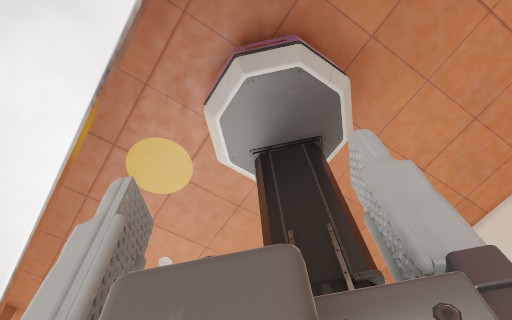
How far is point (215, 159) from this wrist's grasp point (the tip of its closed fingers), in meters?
1.32

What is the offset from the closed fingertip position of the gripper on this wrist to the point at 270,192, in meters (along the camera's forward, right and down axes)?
(0.804, 0.045, 0.081)

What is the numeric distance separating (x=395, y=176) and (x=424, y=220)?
2.2 cm

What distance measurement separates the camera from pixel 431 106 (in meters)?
1.41

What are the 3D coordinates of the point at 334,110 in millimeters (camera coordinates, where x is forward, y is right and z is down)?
(1120, 254, -160)

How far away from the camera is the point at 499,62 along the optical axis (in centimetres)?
133.1

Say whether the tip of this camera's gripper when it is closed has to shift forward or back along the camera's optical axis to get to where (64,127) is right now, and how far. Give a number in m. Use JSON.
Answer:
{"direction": "forward", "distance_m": 0.249}

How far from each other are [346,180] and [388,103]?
1.262ft

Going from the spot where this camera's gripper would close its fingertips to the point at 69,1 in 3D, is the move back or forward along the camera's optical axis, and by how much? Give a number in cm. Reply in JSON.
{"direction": "forward", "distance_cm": 18.3}

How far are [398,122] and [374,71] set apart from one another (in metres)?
0.26

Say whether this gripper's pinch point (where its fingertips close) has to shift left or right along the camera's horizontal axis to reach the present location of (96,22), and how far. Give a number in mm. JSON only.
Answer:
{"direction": "left", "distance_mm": 157}

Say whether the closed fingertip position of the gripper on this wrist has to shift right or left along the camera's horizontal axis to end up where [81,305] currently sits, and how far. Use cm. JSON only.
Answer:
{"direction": "left", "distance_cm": 4.3}

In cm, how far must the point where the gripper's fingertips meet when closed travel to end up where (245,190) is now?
140.9

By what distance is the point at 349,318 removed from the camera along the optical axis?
0.07 meters

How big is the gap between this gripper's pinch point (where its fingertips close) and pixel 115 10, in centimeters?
28.3

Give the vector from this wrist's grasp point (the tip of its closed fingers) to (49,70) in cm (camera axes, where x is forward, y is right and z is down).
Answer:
(21.5, -21.8, -10.6)

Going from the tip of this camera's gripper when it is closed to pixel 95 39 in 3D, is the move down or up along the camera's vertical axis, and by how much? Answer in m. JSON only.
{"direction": "up", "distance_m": 0.134}

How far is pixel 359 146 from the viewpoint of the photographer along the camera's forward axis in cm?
13.6

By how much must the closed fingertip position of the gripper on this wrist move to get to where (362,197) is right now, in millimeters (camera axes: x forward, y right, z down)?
(-14, 49, 7)

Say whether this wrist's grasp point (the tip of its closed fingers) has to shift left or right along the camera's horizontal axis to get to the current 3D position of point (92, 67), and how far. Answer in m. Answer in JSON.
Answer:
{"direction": "left", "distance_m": 0.172}
